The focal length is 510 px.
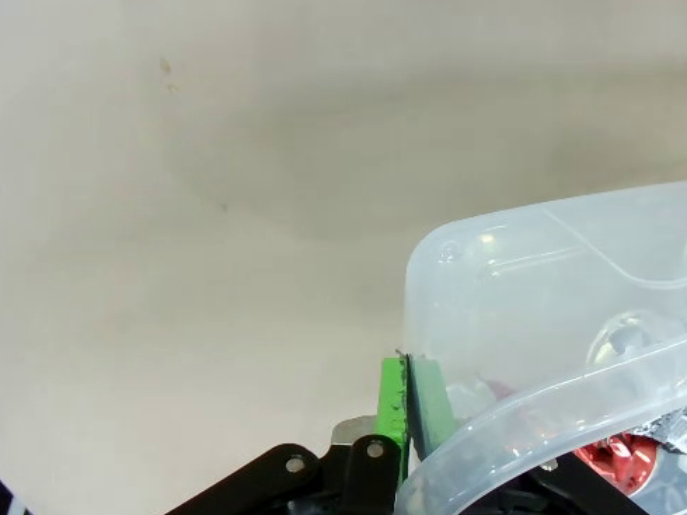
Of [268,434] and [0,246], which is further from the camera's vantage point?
[268,434]

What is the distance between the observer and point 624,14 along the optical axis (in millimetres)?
270

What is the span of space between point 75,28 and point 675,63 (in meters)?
0.390

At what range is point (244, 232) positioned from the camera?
313 mm

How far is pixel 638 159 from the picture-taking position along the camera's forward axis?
0.321 m

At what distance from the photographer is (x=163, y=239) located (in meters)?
0.308

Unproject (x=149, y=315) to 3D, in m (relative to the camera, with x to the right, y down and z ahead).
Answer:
(-0.134, 0.039, 0.331)

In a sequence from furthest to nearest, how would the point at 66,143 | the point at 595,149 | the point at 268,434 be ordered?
1. the point at 268,434
2. the point at 595,149
3. the point at 66,143

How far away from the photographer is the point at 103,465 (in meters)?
0.396

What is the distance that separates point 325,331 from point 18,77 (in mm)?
265

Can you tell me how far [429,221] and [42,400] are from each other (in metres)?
0.336

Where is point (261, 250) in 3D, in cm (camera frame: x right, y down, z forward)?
(-5.2, -0.5, 32.0)

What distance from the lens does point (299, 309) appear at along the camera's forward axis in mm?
344

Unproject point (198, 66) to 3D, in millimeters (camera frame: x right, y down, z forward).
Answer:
(-82, -106, 263)

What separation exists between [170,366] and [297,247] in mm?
135

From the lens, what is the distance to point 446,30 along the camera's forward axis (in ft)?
0.881

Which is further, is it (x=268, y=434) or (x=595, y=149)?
(x=268, y=434)

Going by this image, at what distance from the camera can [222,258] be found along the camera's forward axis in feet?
1.047

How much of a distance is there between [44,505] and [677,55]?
69.3cm

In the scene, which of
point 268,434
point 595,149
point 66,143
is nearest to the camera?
point 66,143

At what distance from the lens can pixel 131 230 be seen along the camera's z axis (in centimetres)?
30.3

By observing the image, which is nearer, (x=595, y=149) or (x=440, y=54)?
(x=440, y=54)

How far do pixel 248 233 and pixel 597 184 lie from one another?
24.2 cm
